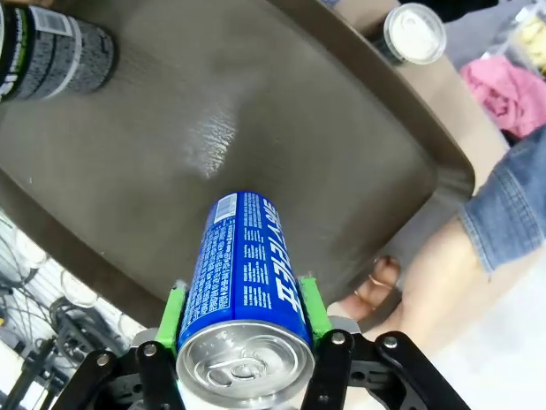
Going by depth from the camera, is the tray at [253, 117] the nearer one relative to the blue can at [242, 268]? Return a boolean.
false
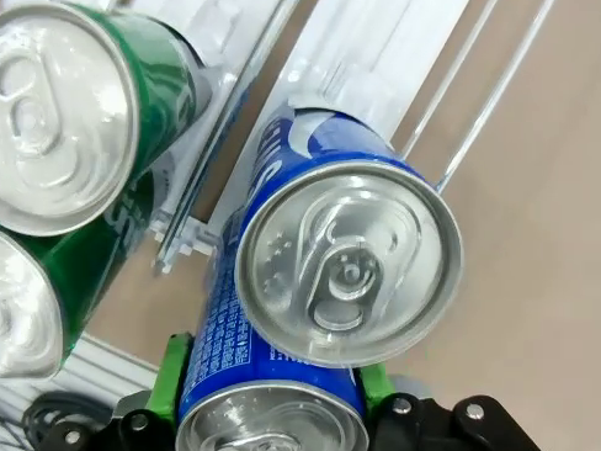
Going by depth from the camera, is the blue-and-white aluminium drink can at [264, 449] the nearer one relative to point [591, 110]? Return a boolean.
true
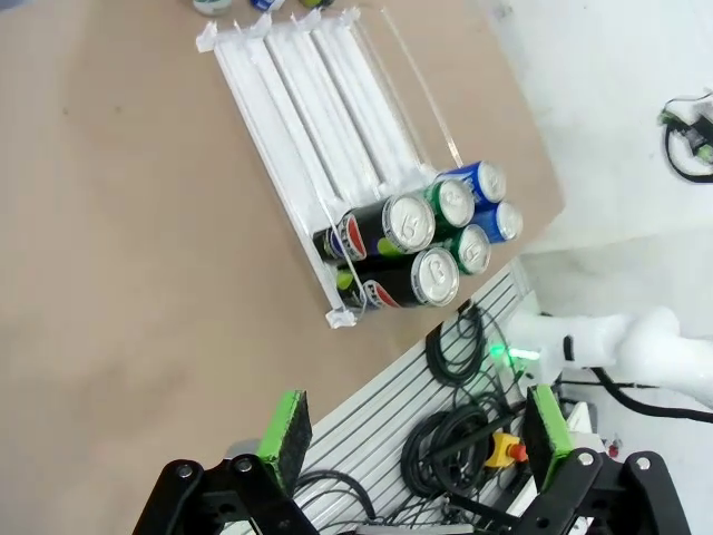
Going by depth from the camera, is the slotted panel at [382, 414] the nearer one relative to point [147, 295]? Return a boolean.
false
